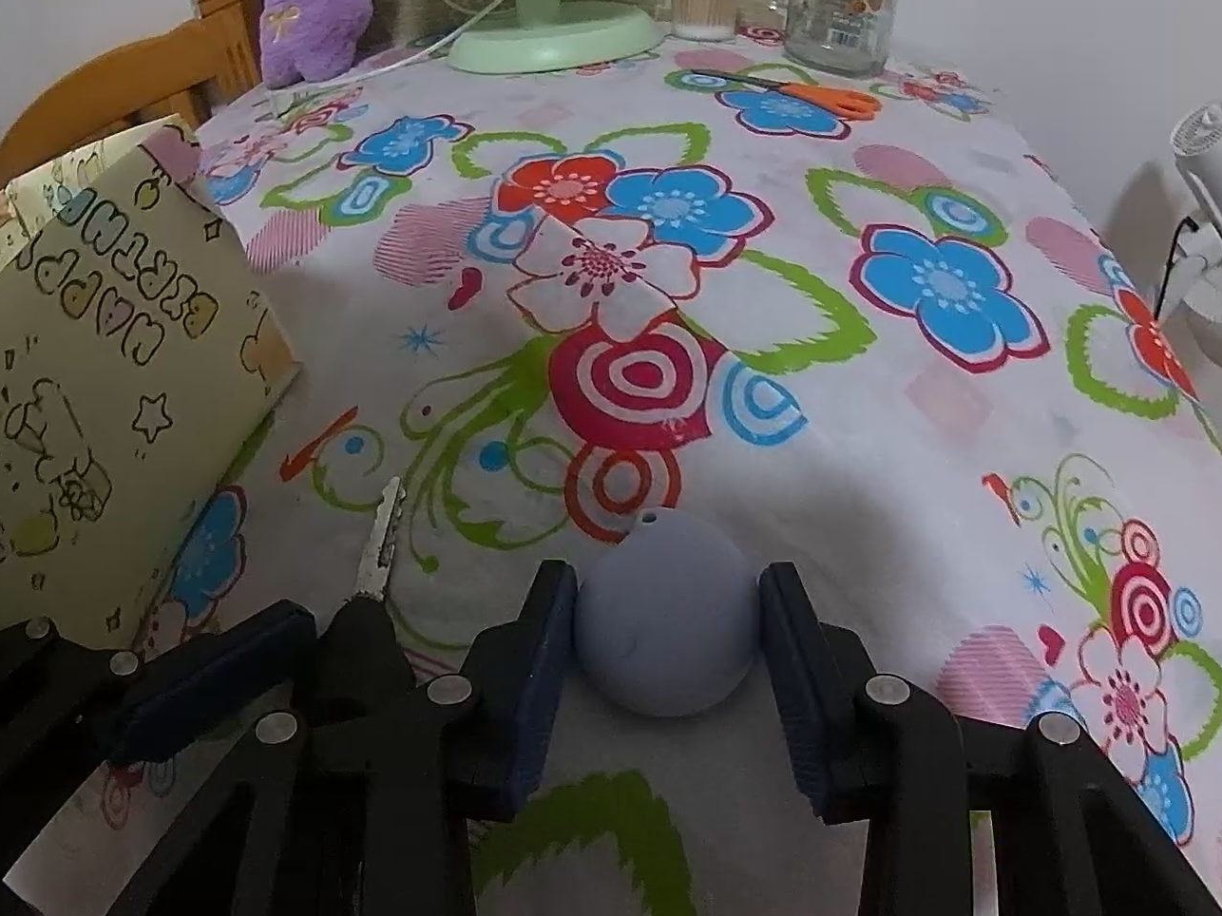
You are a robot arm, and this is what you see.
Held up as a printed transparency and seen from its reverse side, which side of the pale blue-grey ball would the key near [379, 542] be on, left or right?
right
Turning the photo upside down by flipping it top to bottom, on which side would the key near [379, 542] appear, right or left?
left
